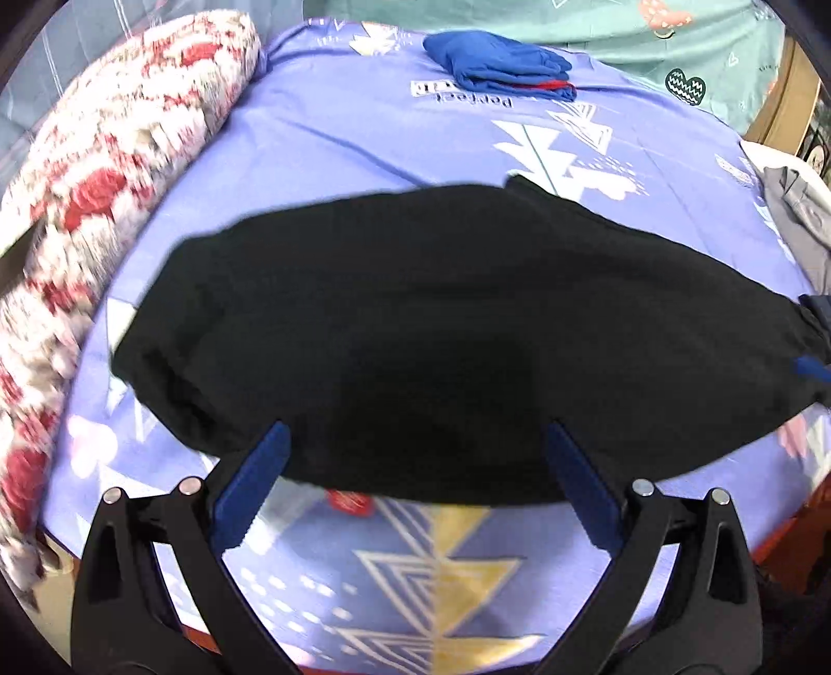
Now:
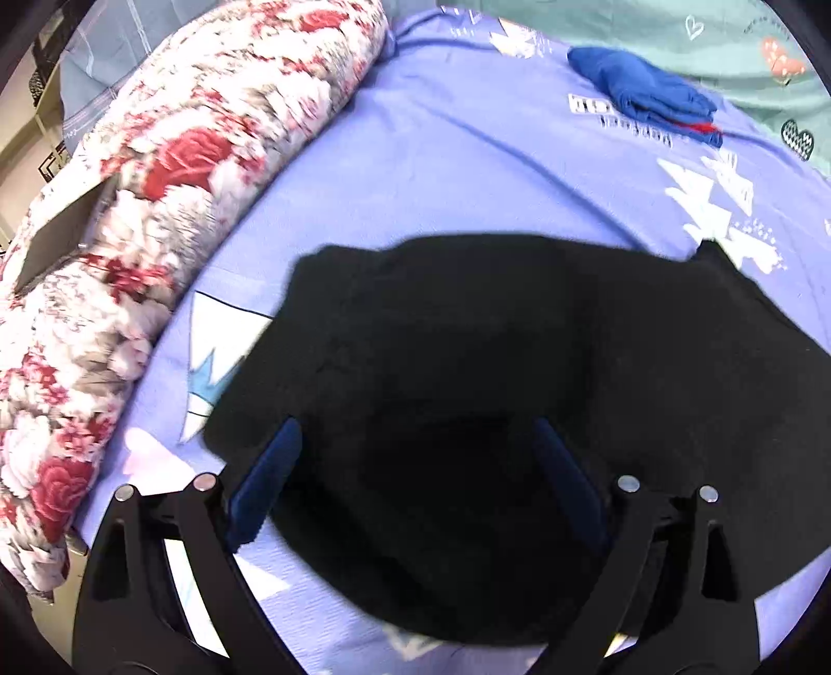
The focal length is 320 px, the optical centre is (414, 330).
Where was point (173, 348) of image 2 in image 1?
[95, 347]
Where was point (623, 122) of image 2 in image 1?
[459, 95]
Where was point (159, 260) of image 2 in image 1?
[80, 279]
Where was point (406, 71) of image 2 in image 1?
[273, 86]
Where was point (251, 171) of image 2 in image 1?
[142, 198]
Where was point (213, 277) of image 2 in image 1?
[120, 286]
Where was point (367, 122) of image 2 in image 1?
[237, 139]
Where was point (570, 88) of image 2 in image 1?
[416, 75]
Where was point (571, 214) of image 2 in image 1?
[385, 182]
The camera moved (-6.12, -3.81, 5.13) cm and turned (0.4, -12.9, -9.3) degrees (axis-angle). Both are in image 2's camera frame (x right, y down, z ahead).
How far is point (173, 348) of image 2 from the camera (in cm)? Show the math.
In image 1: (95, 347)
Lens distortion: too large to triangulate
Depth ≈ 17.8 cm
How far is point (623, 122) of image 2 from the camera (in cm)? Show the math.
In image 1: (459, 95)
Lens distortion: too large to triangulate
Depth ≈ 24.3 cm
